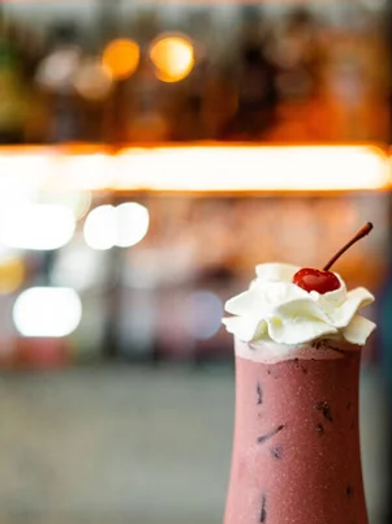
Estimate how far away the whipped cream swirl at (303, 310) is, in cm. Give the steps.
Opposite edges: (222, 318), (374, 328)
True size ~ 11.5 cm
Apparent size = sqrt((374 - 222)**2 + (328 - 318)**2) = 152 px
Focal length ~ 1160 px
Distance from the camera = focal length * true size / apparent size = 1160 * 11.5 / 152 = 87.8 cm
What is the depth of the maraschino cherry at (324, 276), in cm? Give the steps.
Opposite edges: (293, 282), (373, 227)
True size ~ 7.6 cm
Apparent size = sqrt((373 - 293)**2 + (282 - 227)**2) = 97 px
Distance from the camera = focal length * true size / apparent size = 1160 * 7.6 / 97 = 90.9 cm
